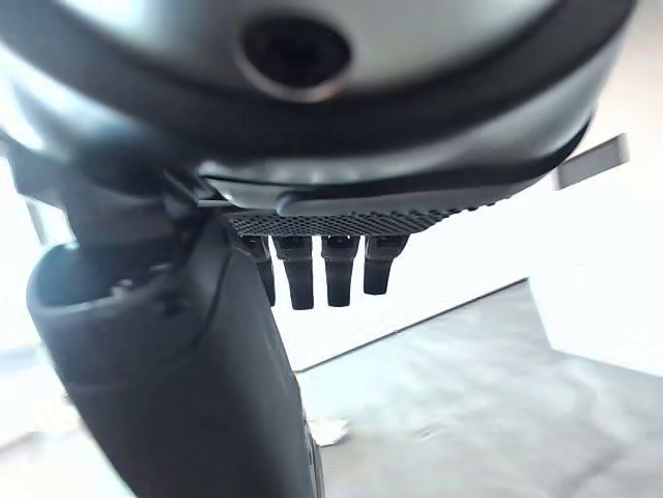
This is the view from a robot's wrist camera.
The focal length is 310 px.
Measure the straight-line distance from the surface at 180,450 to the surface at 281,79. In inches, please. 2 in
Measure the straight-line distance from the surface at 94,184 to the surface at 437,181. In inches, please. 2 in
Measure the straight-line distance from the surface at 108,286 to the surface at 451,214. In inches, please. 3 in
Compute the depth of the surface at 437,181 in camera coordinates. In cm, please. 6 cm
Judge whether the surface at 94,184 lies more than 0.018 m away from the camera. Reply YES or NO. YES
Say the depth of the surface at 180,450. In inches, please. 2 in
